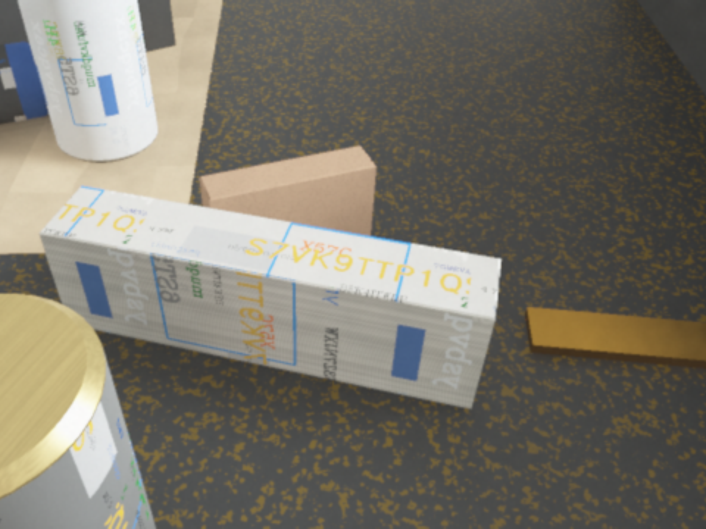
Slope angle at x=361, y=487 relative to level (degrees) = 0
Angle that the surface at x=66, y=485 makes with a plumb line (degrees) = 0
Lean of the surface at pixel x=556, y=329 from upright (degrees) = 90
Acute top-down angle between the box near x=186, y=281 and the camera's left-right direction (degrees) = 12
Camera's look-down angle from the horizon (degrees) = 42
